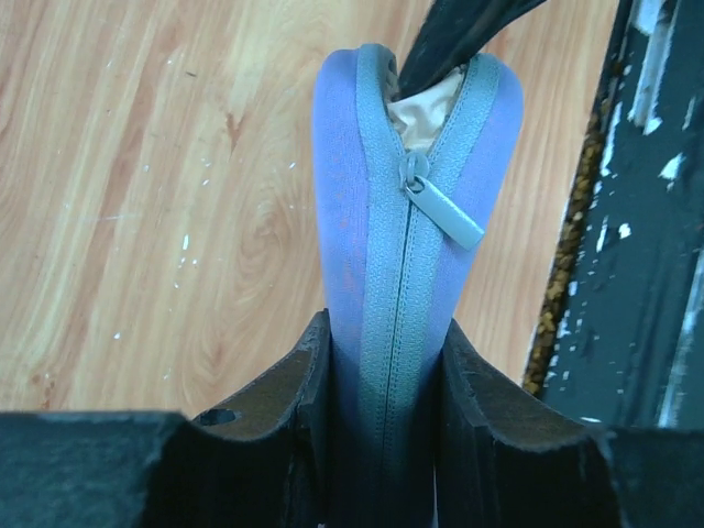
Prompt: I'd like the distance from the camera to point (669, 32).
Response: 25.6cm.

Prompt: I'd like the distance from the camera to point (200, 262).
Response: 29.3cm.

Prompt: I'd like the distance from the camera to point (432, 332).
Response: 10.4cm.

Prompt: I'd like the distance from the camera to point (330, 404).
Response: 10.5cm.

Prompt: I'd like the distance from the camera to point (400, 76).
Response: 10.6cm.

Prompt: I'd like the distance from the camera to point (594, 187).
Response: 25.7cm.

